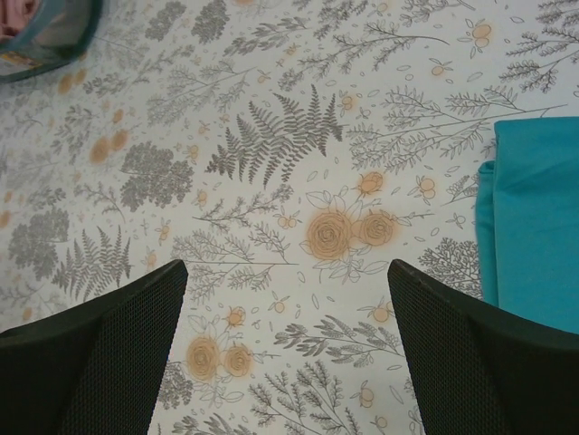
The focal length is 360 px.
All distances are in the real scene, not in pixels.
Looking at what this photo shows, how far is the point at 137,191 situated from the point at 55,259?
0.568ft

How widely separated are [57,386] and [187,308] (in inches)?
11.95

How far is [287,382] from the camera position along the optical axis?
0.30 m

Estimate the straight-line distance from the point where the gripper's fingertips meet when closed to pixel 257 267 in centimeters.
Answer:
18.6

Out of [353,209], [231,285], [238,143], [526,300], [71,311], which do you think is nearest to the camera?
[71,311]

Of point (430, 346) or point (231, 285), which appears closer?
point (430, 346)

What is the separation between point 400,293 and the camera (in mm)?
135

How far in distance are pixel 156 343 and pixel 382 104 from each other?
267 millimetres

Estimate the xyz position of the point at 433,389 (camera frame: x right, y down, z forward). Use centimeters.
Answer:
(4.2, 4.9, 10.3)

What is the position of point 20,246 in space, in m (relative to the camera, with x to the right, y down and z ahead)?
(-0.411, 0.039, 0.536)

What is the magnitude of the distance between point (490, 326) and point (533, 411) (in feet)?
0.06

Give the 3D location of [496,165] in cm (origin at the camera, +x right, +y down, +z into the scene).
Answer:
(13.5, -3.7, 23.0)

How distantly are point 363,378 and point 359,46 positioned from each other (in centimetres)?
28.7

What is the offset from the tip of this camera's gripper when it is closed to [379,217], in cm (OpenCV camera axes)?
(7.4, -2.3, 13.8)

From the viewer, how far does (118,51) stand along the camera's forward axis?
0.52m

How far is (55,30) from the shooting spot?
515 millimetres

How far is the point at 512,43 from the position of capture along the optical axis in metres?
0.27

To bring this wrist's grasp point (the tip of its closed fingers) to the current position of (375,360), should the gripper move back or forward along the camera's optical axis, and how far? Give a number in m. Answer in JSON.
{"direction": "forward", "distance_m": 0.118}

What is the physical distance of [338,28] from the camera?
342mm

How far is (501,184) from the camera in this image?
0.23 meters

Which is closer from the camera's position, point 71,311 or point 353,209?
point 71,311

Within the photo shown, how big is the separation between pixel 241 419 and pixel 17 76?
2.315 ft

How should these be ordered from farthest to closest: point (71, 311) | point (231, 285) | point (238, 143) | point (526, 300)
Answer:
point (238, 143), point (231, 285), point (526, 300), point (71, 311)

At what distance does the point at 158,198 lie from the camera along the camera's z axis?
16.26 inches

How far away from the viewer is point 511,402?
0.07 metres

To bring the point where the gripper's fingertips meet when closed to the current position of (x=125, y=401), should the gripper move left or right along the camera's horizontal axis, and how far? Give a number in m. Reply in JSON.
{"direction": "left", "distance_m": 0.043}

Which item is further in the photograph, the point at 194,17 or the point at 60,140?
the point at 60,140
